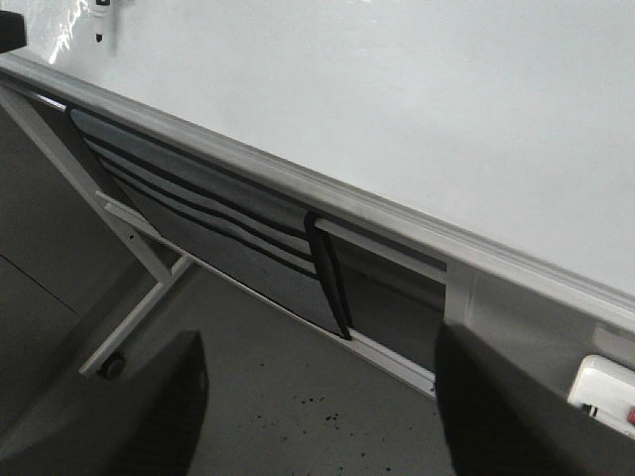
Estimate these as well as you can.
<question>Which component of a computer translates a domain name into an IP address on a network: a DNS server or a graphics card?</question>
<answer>A DNS server</answer>
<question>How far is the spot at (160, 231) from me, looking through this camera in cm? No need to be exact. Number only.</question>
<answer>81</answer>
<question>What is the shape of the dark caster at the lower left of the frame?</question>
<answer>The caster is round, like a small wheel.</answer>
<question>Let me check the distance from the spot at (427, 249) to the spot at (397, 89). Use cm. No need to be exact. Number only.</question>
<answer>10</answer>
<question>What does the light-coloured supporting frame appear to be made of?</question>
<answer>The supporting frame appears to be made of painted metal.</answer>
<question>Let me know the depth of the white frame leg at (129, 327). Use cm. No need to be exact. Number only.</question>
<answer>121</answer>
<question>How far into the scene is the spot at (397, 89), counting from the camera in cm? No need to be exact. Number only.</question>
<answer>28</answer>
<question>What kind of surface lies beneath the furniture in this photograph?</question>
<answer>A dark grey floor</answer>
